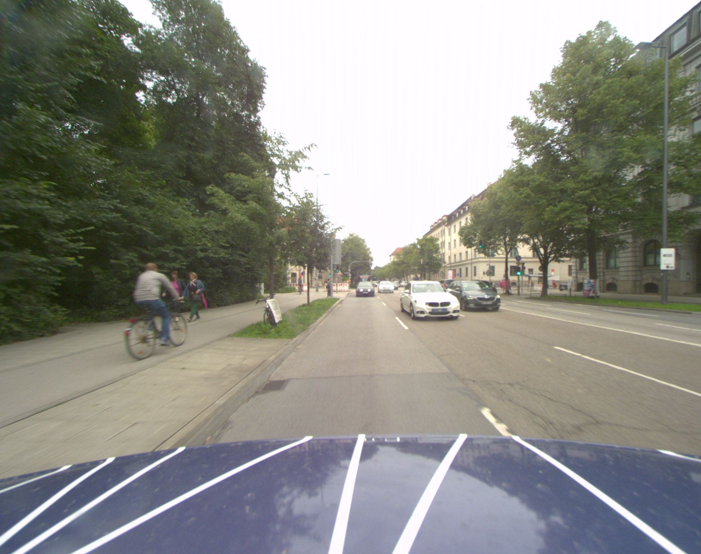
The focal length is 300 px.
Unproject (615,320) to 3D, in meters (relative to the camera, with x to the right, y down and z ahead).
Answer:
(12.02, 1.97, 13.08)

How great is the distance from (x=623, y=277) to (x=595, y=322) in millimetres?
23230

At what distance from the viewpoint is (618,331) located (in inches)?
368

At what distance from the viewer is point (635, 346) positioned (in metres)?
7.03

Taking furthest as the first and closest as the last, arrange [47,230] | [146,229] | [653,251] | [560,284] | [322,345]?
[560,284], [653,251], [146,229], [47,230], [322,345]

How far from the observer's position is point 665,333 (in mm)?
9327

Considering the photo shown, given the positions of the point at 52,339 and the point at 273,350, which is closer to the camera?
the point at 273,350

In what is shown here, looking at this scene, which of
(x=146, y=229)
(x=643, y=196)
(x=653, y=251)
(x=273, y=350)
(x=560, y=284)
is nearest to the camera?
(x=273, y=350)

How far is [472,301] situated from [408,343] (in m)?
7.45

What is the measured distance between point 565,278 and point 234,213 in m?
71.9

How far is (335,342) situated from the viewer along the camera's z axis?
8523 millimetres

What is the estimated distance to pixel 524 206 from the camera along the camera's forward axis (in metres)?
20.5

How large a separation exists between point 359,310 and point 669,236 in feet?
66.0

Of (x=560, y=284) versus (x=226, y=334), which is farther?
(x=560, y=284)

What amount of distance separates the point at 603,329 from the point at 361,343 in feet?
27.1

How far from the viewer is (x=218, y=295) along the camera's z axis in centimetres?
1567

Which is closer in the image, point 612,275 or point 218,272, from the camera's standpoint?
point 218,272

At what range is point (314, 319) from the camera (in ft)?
39.9

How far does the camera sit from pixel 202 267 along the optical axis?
1309cm

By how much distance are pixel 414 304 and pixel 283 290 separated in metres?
23.7

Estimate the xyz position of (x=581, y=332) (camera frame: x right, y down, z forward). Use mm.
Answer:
(7213, 1751, 9017)

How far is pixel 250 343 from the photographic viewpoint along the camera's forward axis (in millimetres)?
7591

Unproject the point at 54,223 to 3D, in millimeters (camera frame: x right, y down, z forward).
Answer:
(-7104, -1263, 7570)
